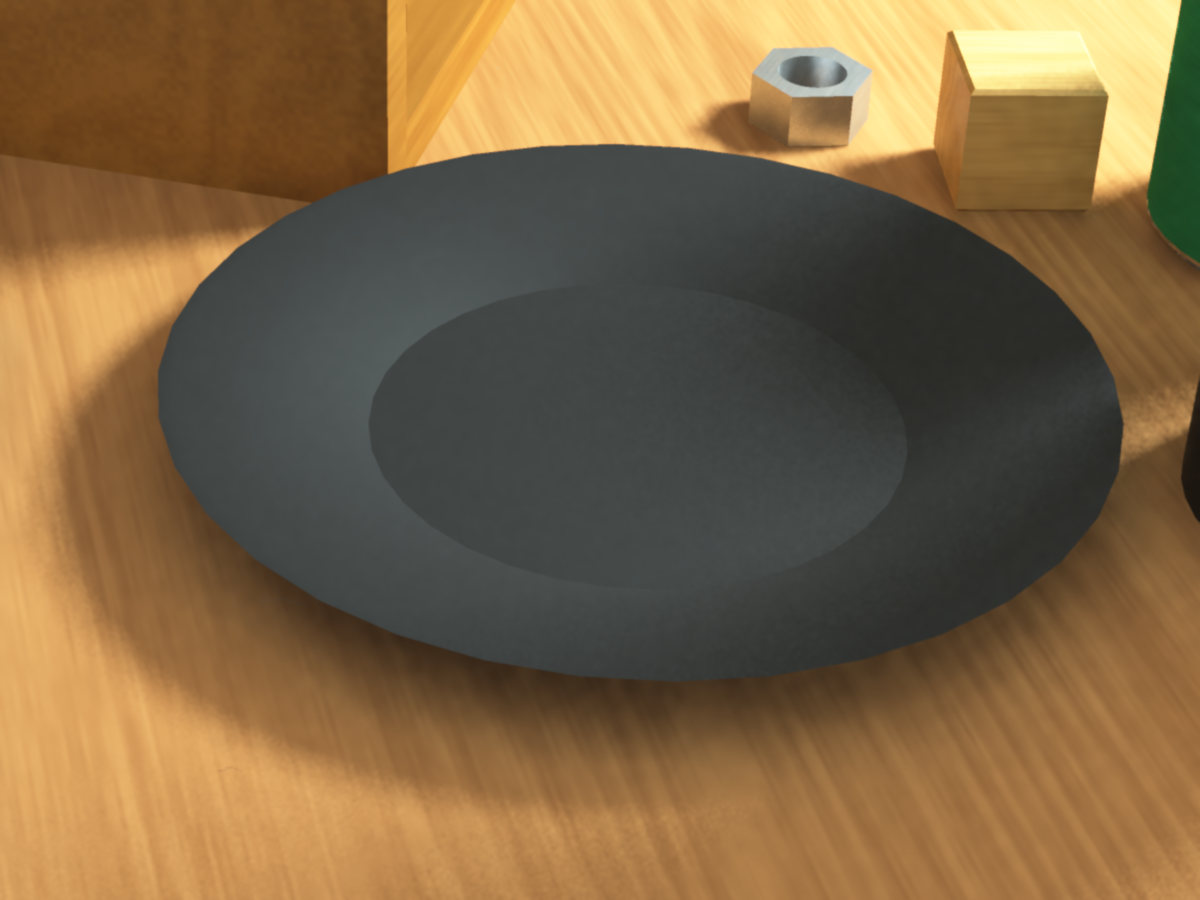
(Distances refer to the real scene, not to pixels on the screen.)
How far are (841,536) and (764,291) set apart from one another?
0.087 m

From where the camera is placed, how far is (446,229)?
597mm

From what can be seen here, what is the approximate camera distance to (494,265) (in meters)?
0.594

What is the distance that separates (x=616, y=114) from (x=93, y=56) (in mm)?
128

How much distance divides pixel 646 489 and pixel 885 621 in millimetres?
67

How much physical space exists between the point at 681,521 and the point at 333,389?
3.09 inches

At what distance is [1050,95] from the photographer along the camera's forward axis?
2.033 feet

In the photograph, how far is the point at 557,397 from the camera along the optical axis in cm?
55.9

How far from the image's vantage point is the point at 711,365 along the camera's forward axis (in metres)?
0.571

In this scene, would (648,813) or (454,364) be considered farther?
(454,364)

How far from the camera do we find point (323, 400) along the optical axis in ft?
1.797

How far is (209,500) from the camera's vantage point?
19.86 inches

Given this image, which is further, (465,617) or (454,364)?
(454,364)

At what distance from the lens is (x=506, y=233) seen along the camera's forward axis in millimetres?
600

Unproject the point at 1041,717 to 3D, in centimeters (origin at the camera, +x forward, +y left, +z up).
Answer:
(48.9, -7.8, -4.8)

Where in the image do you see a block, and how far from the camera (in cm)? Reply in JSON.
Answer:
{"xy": [1019, 120], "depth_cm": 62.3}

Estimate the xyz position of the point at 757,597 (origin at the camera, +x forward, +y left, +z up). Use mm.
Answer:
(500, -29, -27)

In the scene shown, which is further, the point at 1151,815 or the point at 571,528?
the point at 571,528
